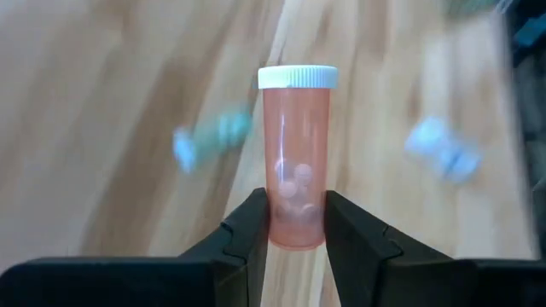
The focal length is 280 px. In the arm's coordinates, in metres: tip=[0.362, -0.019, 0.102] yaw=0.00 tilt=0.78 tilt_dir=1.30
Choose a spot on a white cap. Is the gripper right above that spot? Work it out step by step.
White cap: pixel (298, 77)
Where the gripper would land: (300, 203)
Gap right in the image: about -0.012 m
Gap up in the image: about 0.031 m
Image right, in the arm's axes = (cos(yaw), sin(yaw)) = (cos(0.00), sin(0.00)) = (1.000, 0.000)
Image up, in the arm's axes = (-sin(yaw), cos(yaw)) = (0.000, 1.000)
Move = gap right * image right + gap up * image up = -0.012 * (1.000, 0.000) + 0.031 * (0.000, 1.000) = (-0.012, 0.031) m
Target = tip + move = (0.362, -0.019) + (-0.012, 0.031) = (0.350, 0.012) m
Length of the move = sqrt((-0.012)^2 + 0.031^2) = 0.033 m
Lined up (within 0.02 m)? 0.033 >= 0.02, so no
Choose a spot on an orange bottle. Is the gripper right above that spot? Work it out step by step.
Orange bottle: pixel (297, 162)
Where the gripper would land: (300, 203)
Gap right in the image: about -0.008 m
Gap up in the image: about 0.009 m
Image right, in the arm's axes = (cos(yaw), sin(yaw)) = (cos(0.00), sin(0.00)) = (1.000, 0.000)
Image up, in the arm's axes = (-sin(yaw), cos(yaw)) = (0.000, 1.000)
Move = gap right * image right + gap up * image up = -0.008 * (1.000, 0.000) + 0.009 * (0.000, 1.000) = (-0.008, 0.009) m
Target = tip + move = (0.362, -0.019) + (-0.008, 0.009) = (0.354, -0.010) m
Length of the move = sqrt((-0.008)^2 + 0.009^2) = 0.012 m
Lined up (within 0.02 m)? 0.012 < 0.02, so yes
